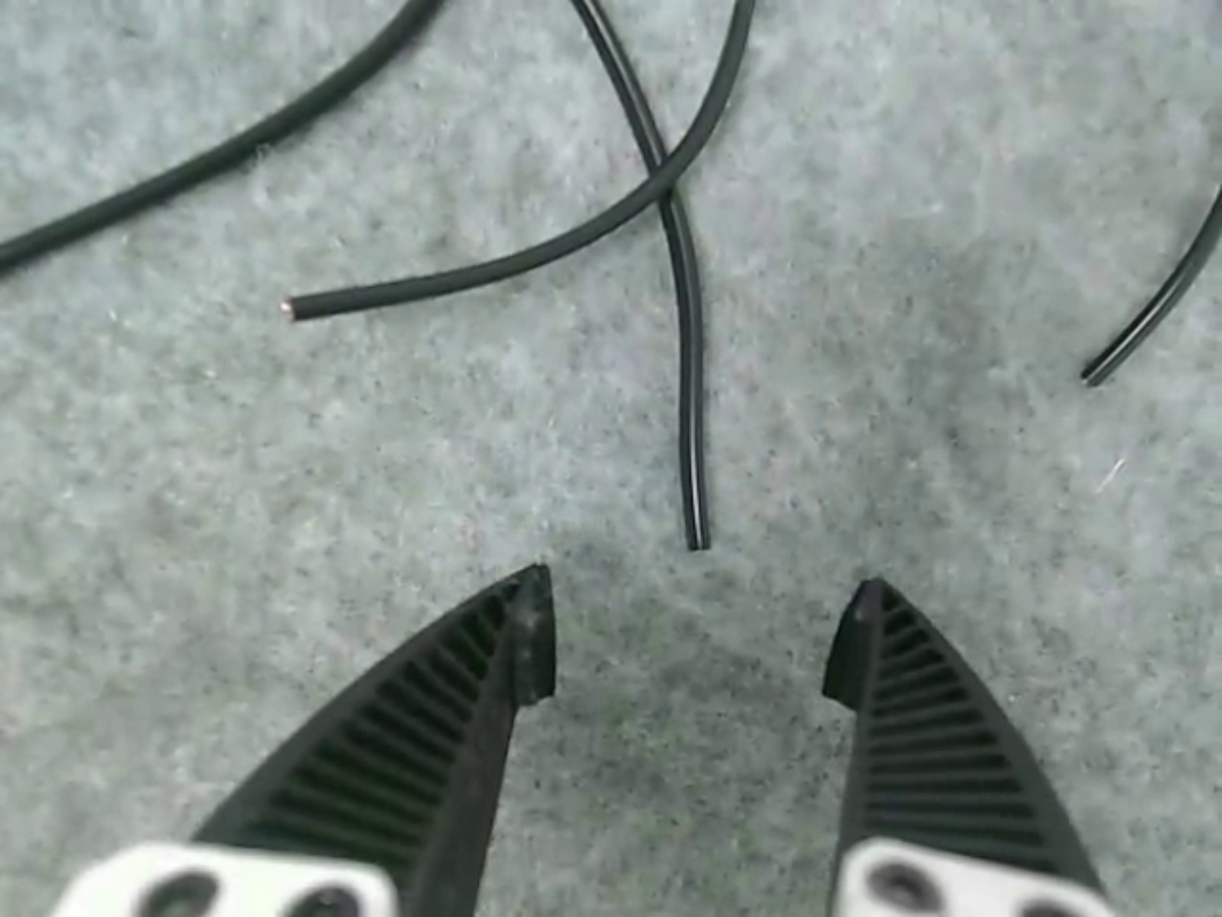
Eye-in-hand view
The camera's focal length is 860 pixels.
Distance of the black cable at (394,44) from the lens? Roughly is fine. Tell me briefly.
Around 137 mm.
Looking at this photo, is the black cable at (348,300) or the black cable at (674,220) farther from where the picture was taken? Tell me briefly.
The more distant is the black cable at (674,220).
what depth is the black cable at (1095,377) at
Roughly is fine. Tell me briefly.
Looks like 160 mm.
